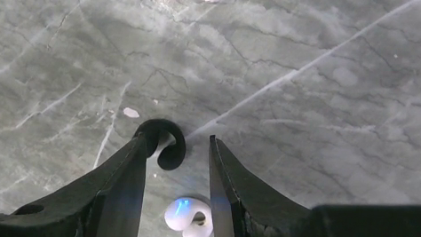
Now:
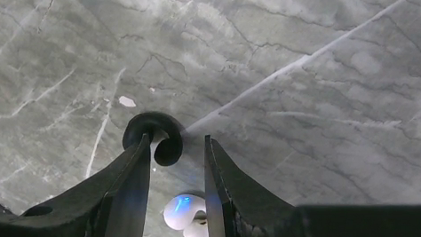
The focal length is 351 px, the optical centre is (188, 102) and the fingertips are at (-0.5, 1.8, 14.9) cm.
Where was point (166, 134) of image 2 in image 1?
[173, 138]
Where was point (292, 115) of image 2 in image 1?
[282, 122]
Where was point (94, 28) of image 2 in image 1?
[102, 46]
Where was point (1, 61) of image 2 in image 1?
[8, 76]
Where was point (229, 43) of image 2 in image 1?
[227, 59]
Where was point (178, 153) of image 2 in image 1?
[181, 157]
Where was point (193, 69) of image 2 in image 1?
[193, 82]
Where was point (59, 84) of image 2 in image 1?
[66, 97]
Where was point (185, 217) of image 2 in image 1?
[184, 219]
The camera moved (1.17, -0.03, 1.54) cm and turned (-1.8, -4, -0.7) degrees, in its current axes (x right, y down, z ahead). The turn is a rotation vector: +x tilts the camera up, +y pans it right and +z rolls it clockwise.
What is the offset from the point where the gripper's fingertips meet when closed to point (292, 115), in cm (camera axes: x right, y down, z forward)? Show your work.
Same point in image 1: (282, 122)
Lens distortion: small
Corrected for the turn = (282, 122) rotated by (1.8, 4, 0.7) degrees = (308, 113)
Disparity in x = 308 − 292 = 16 px
Pixels from centre = 308 − 188 = 120 px
Depth = (focal length × move right − pixels from centre × move ahead) / disparity = (351 × 1.17 − 120 × 1.54) / 16 = (410.67 − 184.8) / 16 = 225.87 / 16 = 14.1 cm
Right of the camera = (x − centre x) × depth / focal length = (292 − 188) × 14.1 / 351 = 4.2 cm
Down from the camera = (y − centre y) × depth / focal length = (115 − 102) × 14.1 / 351 = 0.5 cm
Offset = (right, down, depth) − fingertips = (4.2, 0.5, 14.1) − (-0.5, 1.8, 14.9) = (4.7, -1.3, -0.8) cm
Is that point where the fingertips would close? maybe
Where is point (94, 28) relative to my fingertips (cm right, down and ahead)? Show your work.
Same point in image 1: (102, 46)
Lens distortion: small
Corrected for the turn = (102, 46) rotated by (1.8, 4, 0.7) degrees = (128, 35)
Disparity in x = 128 − 94 = 34 px
Pixels from centre = 128 − 188 = -60 px
Depth = (focal length × move right − pixels from centre × move ahead) / disparity = (351 × 1.17 − (-60) × 1.54) / 34 = (410.67 − (-92.4)) / 34 = 503.07 / 34 = 14.8 cm
Right of the camera = (x − centre x) × depth / focal length = (94 − 188) × 14.8 / 351 = -4.0 cm
Down from the camera = (y − centre y) × depth / focal length = (28 − 102) × 14.8 / 351 = -3.1 cm
Offset = (right, down, depth) − fingertips = (-4.0, -3.1, 14.8) − (-0.5, 1.8, 14.9) = (-3.5, -4.9, -0.1) cm
Is that point where the fingertips would close? no
